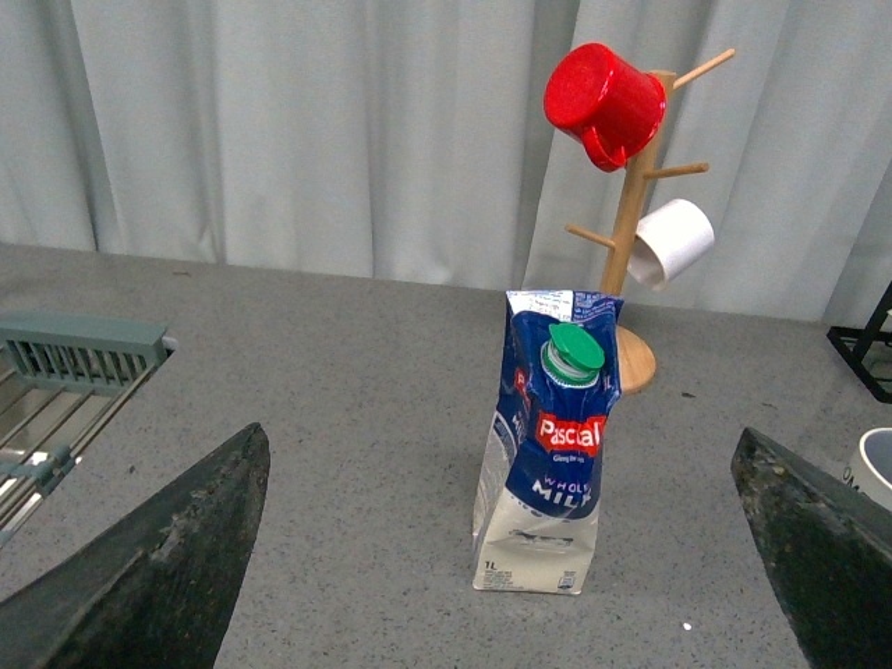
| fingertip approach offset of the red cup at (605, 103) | 0.36 m |
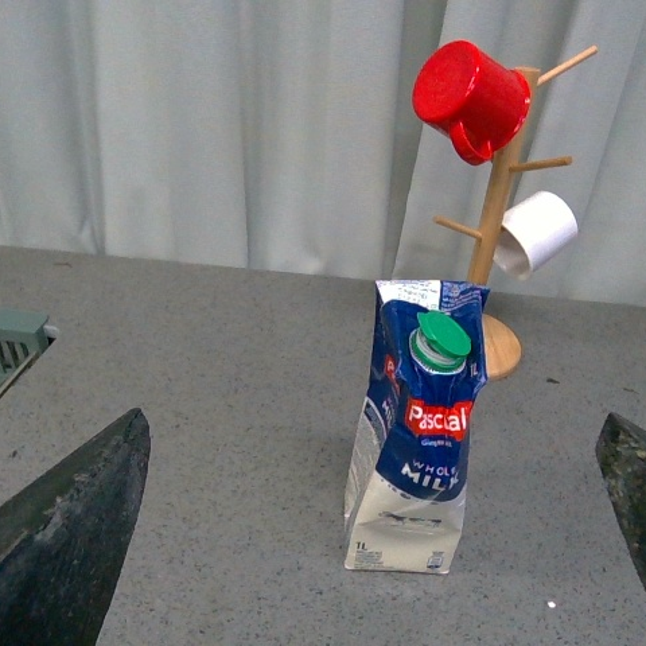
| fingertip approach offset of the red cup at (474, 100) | 0.36 m |
